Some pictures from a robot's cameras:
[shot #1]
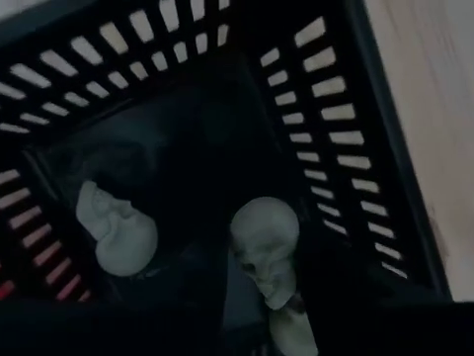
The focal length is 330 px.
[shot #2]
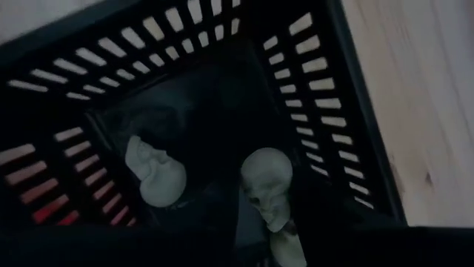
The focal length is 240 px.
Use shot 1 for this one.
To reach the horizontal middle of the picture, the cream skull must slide right.
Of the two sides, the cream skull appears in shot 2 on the left.
